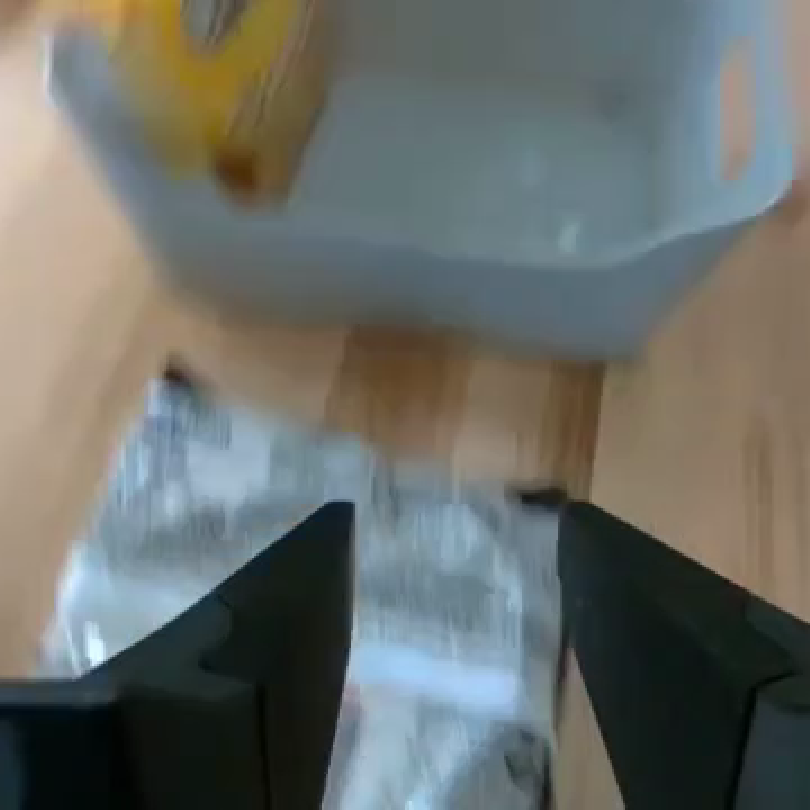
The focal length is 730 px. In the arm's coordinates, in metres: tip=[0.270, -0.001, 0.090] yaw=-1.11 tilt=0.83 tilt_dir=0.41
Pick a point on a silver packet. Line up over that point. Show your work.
Silver packet: pixel (430, 590)
Where the gripper would land: (425, 637)
Error right in the picture ≈ 0.001 m
Error up in the picture ≈ 0.011 m
Picture right, in the arm's axes = (cos(yaw), sin(yaw)) = (cos(-1.11), sin(-1.11)) = (0.445, -0.896)
Picture up, in the arm's axes = (-sin(yaw), cos(yaw)) = (0.896, 0.445)
Move = error right × picture right + error up × picture up = 0.001 × (0.445, -0.896) + 0.011 × (0.896, 0.445) = (0.010, 0.004) m
Target = tip + move = (0.270, -0.001) + (0.010, 0.004) = (0.280, 0.003) m
Distance to move = √(0.010² + 0.004²) = 0.011 m
Lined up before the move (within 0.02 m)? 0.011 < 0.02, so yes
